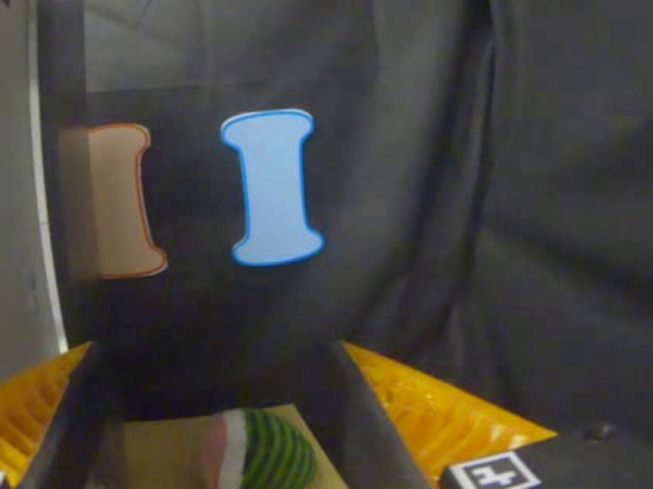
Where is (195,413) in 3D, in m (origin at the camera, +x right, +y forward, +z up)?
(-0.250, 0.993, -0.414)

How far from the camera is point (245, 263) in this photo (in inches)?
36.42

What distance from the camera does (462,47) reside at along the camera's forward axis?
849 millimetres

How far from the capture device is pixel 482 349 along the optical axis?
958mm

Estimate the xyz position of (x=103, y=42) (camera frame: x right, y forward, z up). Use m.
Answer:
(-0.389, 0.772, 0.404)

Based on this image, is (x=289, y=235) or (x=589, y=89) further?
(x=289, y=235)

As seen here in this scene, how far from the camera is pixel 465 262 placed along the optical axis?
975mm

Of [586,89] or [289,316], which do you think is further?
[289,316]

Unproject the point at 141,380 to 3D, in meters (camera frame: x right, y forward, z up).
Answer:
(-0.354, 0.956, -0.330)

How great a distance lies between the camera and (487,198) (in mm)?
936

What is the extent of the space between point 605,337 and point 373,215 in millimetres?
479

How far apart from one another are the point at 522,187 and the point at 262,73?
1.693 ft

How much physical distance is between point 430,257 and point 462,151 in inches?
9.13

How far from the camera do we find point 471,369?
98.6 cm

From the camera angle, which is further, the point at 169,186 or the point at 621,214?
the point at 169,186

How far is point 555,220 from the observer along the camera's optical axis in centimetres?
79.2

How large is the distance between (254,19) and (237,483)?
830 millimetres

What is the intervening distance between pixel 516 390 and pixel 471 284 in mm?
259

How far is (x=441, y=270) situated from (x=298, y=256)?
0.28 metres

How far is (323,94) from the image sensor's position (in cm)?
86.8

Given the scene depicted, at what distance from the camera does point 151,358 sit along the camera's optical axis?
949 millimetres
